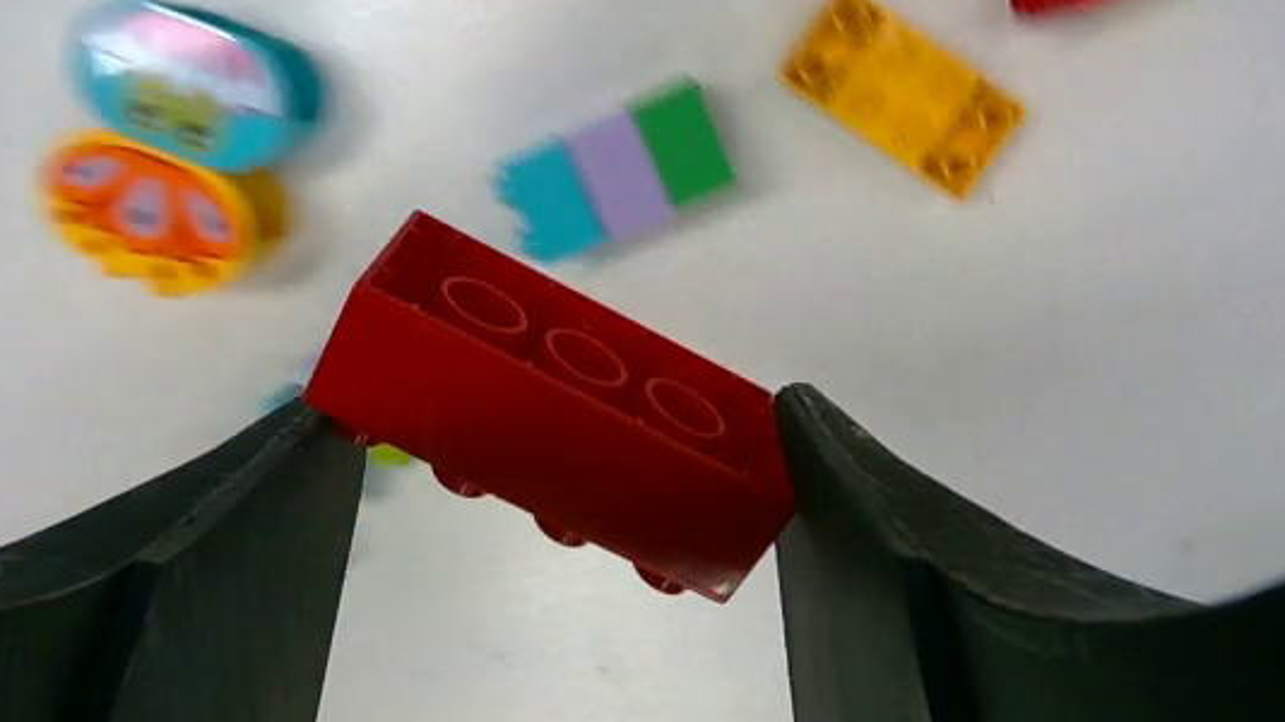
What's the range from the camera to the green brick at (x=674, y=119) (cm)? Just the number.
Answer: 25.4
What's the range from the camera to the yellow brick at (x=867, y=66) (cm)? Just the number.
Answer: 25.9
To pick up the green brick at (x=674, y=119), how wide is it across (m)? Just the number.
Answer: 0.018
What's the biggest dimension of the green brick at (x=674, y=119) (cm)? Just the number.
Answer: 3.0
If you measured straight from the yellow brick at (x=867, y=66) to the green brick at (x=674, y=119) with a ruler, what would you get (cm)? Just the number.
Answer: 5.6
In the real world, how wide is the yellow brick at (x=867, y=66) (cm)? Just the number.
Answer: 3.1
